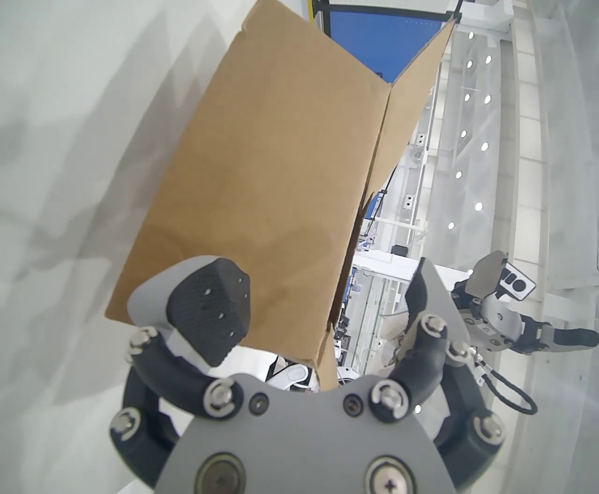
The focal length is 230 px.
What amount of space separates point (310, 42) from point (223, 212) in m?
0.151

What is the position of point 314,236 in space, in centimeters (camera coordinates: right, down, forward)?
(0.7, -0.7, 15.8)

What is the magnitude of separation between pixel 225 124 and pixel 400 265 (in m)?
6.509

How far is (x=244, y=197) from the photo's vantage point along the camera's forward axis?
0.488ft

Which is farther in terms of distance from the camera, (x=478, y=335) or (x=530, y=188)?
(x=530, y=188)

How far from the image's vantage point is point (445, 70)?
5825 mm

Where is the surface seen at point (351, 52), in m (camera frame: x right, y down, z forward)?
(0.420, -1.799, 1.988)

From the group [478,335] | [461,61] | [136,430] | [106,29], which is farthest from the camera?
[461,61]

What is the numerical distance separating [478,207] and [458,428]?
6.449 meters

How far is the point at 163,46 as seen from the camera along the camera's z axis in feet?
0.497

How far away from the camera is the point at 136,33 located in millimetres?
131

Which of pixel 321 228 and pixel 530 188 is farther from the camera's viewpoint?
pixel 530 188

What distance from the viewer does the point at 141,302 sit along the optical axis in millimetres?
77

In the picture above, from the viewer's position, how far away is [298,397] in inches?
2.38

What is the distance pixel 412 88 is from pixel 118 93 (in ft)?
0.821

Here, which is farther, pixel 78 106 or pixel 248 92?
pixel 248 92

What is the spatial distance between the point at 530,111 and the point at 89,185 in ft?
22.377

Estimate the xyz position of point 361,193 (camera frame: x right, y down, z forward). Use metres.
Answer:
(0.043, -0.040, 0.171)

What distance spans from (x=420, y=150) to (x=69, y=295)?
7.395 m

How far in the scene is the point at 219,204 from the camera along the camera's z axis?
5.69 inches

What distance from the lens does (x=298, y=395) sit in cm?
6.1

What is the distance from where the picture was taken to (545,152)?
3954 millimetres

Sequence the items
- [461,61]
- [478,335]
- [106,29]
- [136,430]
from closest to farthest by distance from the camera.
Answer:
[136,430] → [106,29] → [478,335] → [461,61]
